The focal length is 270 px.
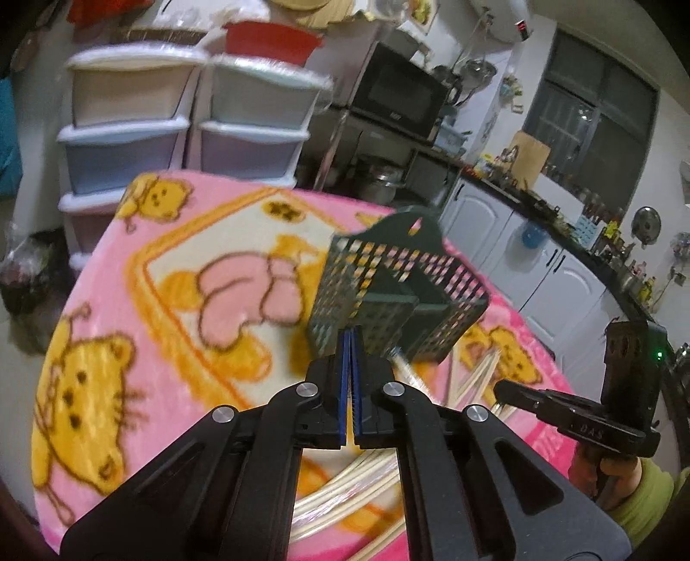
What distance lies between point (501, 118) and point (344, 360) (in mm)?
2426

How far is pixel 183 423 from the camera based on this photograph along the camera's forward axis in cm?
16.1

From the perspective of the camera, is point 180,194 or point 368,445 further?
point 180,194

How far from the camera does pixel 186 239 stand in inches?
13.28

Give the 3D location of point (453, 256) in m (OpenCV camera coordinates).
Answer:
(0.132, -0.023, 0.306)

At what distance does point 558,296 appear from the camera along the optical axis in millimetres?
1276

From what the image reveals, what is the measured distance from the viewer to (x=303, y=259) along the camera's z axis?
15.87 inches

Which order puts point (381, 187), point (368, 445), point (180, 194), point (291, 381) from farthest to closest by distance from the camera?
point (381, 187) > point (180, 194) > point (291, 381) > point (368, 445)

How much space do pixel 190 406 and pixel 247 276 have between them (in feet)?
0.613

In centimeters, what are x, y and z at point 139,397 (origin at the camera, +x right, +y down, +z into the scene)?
(-17.4, 10.4, 15.7)

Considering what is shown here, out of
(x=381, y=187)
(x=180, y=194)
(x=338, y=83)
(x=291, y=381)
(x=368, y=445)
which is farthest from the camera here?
(x=381, y=187)

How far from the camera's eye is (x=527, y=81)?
1352 millimetres

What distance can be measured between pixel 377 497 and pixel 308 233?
41.5cm

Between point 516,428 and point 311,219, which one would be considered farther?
point 311,219

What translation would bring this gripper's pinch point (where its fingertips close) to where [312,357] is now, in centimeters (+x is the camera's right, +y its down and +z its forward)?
(-3.3, 5.1, 13.7)

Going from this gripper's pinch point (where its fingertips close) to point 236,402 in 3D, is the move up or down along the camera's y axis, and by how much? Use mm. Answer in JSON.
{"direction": "down", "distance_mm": 75}

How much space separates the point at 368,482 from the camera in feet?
0.570

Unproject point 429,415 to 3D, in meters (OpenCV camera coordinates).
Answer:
(0.024, 0.039, 0.064)

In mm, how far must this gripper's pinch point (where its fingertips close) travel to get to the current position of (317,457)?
129

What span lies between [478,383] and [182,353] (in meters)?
0.355

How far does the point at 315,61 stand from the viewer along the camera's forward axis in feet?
2.441

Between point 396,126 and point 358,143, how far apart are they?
0.530m

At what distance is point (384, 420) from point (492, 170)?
2.207 metres

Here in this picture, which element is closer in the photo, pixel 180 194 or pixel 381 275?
pixel 381 275

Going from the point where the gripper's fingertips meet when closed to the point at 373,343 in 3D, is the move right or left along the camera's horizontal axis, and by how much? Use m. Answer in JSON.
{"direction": "right", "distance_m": 0.028}

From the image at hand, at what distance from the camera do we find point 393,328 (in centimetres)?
23.5

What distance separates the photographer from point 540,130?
1.570m
